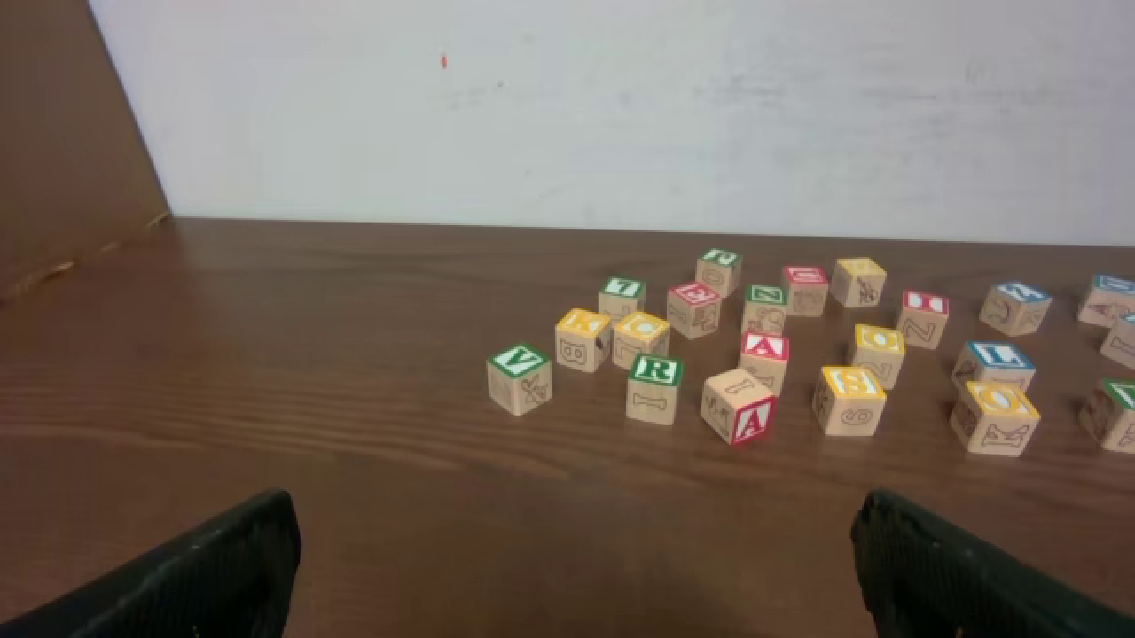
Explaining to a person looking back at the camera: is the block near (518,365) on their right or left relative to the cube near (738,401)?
right

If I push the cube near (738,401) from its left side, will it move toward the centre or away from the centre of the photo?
away from the centre

